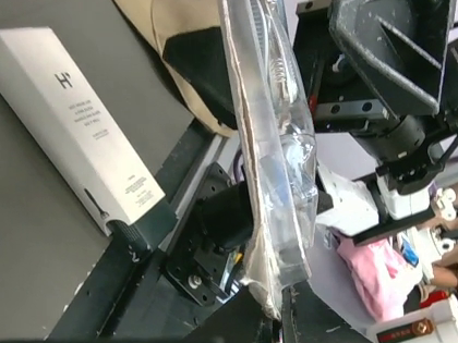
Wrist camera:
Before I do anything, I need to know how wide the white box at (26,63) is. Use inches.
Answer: Approx. 2.4 in.
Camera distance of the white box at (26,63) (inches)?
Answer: Approx. 12.1 in.
